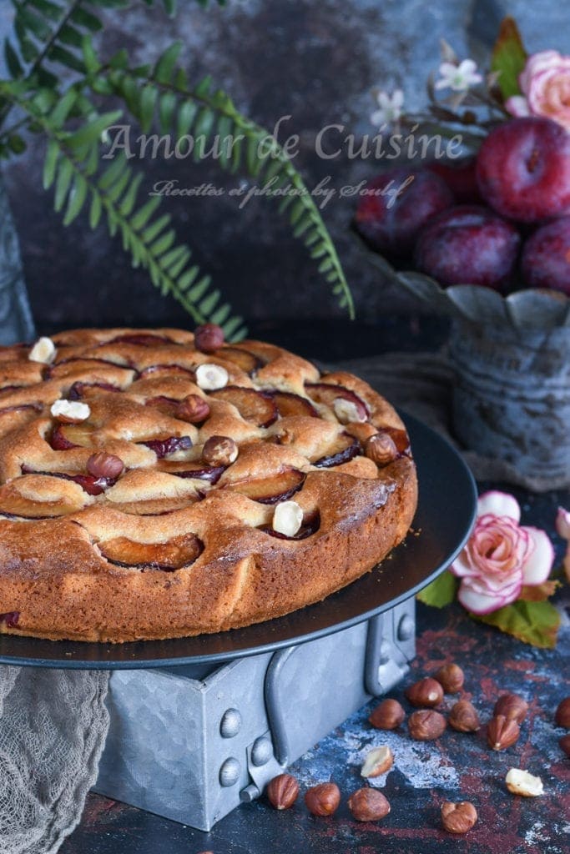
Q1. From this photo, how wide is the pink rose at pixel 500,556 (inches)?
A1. 2.3 inches

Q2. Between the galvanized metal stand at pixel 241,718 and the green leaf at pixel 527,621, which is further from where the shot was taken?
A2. the green leaf

